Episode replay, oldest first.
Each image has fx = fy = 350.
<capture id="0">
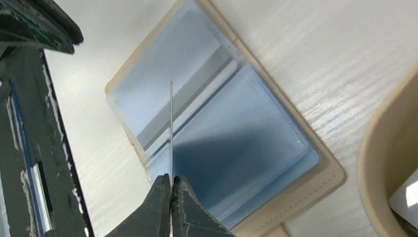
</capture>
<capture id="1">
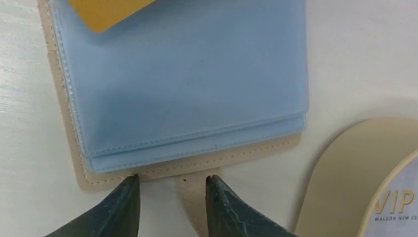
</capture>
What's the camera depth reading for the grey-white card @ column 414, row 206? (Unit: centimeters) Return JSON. {"value_cm": 18.5}
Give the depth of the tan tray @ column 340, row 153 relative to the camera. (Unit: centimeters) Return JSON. {"value_cm": 16.5}
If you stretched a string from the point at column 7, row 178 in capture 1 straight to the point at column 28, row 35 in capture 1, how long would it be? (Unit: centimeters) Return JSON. {"value_cm": 5.6}
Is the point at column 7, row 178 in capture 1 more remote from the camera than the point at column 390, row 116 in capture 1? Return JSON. {"value": false}
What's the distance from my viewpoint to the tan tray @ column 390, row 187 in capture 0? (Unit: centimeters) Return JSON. {"value_cm": 14.3}
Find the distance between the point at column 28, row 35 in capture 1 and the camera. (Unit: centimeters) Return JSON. {"value_cm": 12.1}
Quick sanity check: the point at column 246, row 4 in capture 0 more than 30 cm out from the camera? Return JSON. {"value": false}
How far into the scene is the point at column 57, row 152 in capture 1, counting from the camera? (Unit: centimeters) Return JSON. {"value_cm": 13.4}
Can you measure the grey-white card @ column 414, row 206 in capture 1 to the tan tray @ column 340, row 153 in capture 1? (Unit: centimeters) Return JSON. {"value_cm": 5.7}
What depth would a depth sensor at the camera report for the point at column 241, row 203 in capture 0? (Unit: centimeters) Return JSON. {"value_cm": 18.7}
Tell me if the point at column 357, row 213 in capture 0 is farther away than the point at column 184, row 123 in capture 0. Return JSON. {"value": false}
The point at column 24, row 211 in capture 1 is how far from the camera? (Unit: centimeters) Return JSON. {"value_cm": 13.5}
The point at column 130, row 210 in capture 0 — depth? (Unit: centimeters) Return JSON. {"value_cm": 24.4}
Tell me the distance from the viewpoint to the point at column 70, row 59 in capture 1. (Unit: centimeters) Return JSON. {"value_cm": 12.1}
